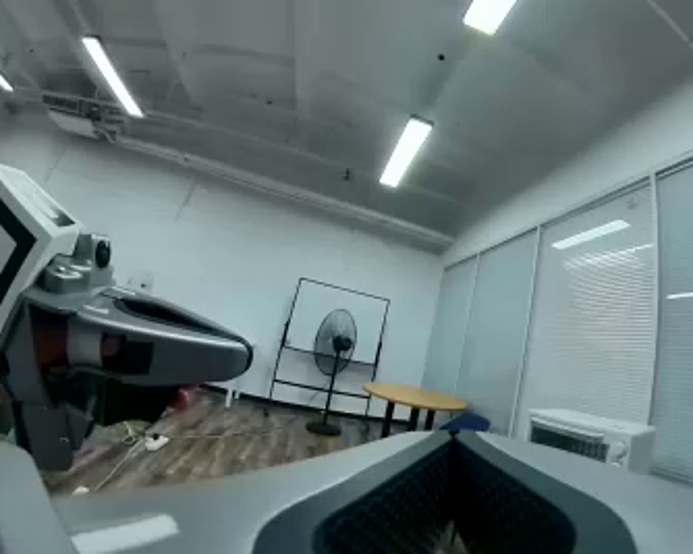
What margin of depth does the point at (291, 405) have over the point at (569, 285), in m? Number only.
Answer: 2.22
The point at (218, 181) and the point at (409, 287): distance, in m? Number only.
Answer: 3.14
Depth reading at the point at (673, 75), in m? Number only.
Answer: 0.99
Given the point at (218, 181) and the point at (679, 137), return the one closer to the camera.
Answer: point at (679, 137)
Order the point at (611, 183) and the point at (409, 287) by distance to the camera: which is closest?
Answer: point at (611, 183)
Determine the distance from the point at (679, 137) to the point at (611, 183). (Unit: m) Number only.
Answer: 0.54
